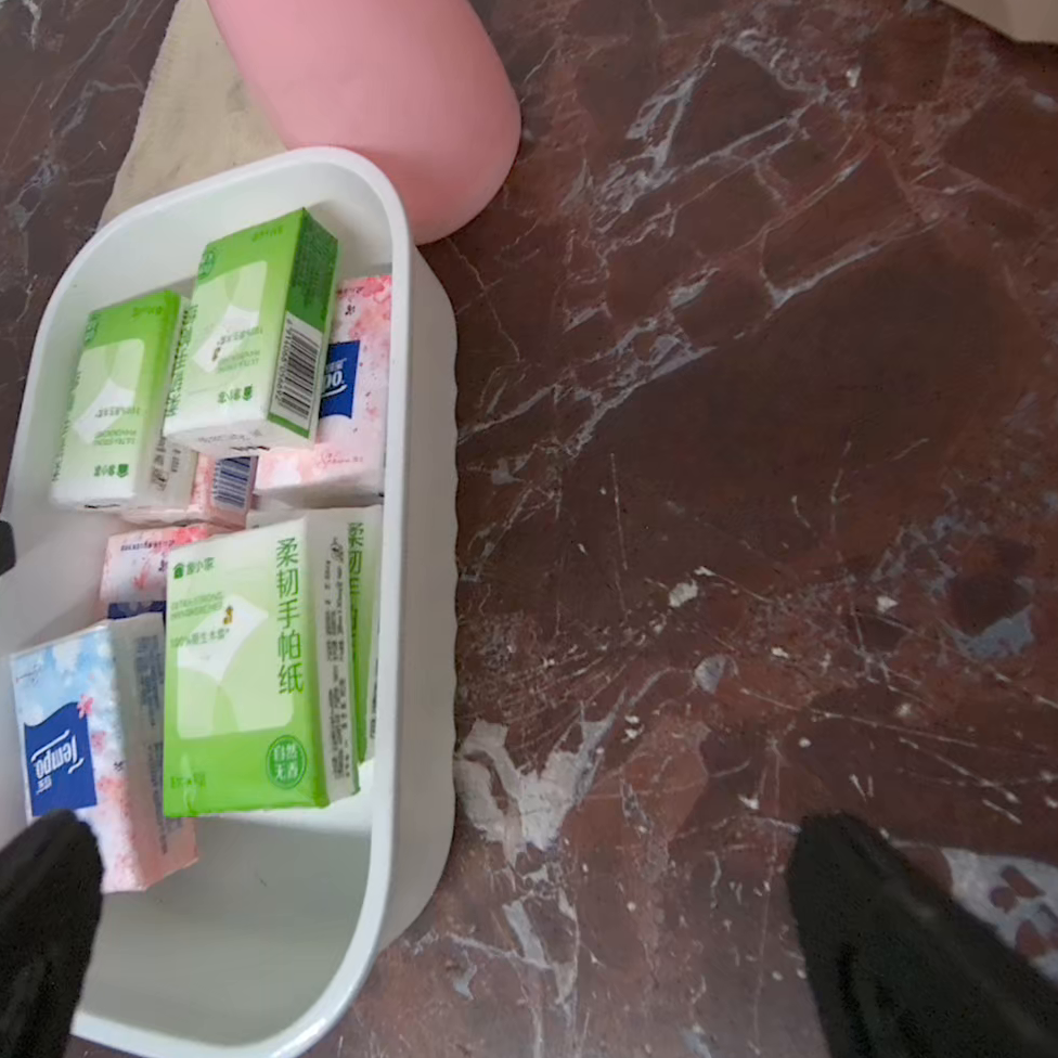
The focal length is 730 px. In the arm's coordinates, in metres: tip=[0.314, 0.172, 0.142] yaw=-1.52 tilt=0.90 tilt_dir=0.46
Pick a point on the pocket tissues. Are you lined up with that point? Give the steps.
Pocket tissues: pixel (247, 670)
Going straight down, the gripper lands at: (659, 763)
Error right in the picture ≈ -0.099 m
Error up in the picture ≈ 0.023 m
Picture right, in the arm's axes = (cos(yaw), sin(yaw)) = (cos(-1.52), sin(-1.52)) = (0.051, -0.999)
Picture up, in the arm's axes = (-sin(yaw), cos(yaw)) = (0.999, 0.051)
Move = error right × picture right + error up × picture up = -0.099 × (0.051, -0.999) + 0.023 × (0.999, 0.051) = (0.018, 0.100) m
Goal = tip + move = (0.314, 0.172) + (0.018, 0.100) = (0.332, 0.272) m
Distance to move = √(0.018² + 0.100²) = 0.102 m
Lined up (within 0.02 m)? 0.102 ≥ 0.02, so no
